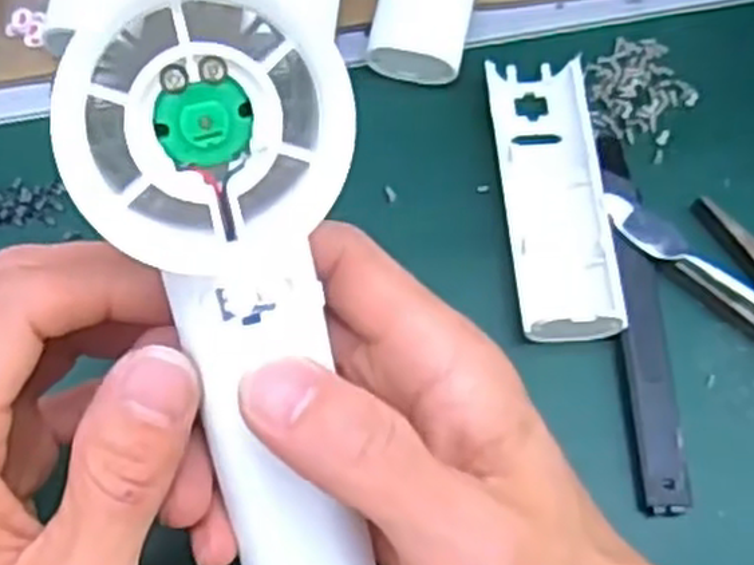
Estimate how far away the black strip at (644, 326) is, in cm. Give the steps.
Endpoints: (612, 136), (666, 516)
Real size ≈ 12.8 cm
Apparent size = √((666 - 612)² + (516 - 136)²) = 384 px
Focal length ≈ 950 px
Distance from the camera = focal length × real size / apparent size = 950 × 12.8 / 384 = 31.7 cm
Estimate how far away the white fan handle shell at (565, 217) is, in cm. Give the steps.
Endpoints: (544, 64), (586, 341)
Real size ≈ 9.6 cm
Apparent size = √((586 - 544)² + (341 - 64)²) = 280 px
Distance from the camera = focal length × real size / apparent size = 950 × 9.6 / 280 = 32.6 cm
